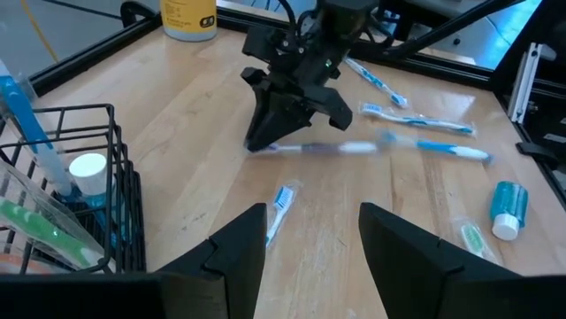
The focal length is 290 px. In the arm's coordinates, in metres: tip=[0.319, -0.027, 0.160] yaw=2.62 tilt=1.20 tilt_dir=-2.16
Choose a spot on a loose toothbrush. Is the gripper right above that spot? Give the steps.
Loose toothbrush: at (327, 148)
Going straight down, the gripper lands: below the picture
Gap right in the picture ≈ 0.074 m
Gap up in the picture ≈ 0.240 m
Picture right, in the arm's axes = (cos(yaw), sin(yaw)) = (cos(2.62), sin(2.62)) = (-0.867, 0.498)
Picture up, in the arm's axes = (-sin(yaw), cos(yaw)) = (-0.498, -0.867)
Move = gap right × picture right + gap up × picture up = 0.074 × (-0.867, 0.498) + 0.240 × (-0.498, -0.867) = (-0.184, -0.171) m
Goal = tip + move = (0.319, -0.027) + (-0.184, -0.171) = (0.135, -0.198) m
Length of the move = √((-0.184)² + (-0.171)²) = 0.251 m
Lined up (within 0.02 m)? 0.251 ≥ 0.02, so no
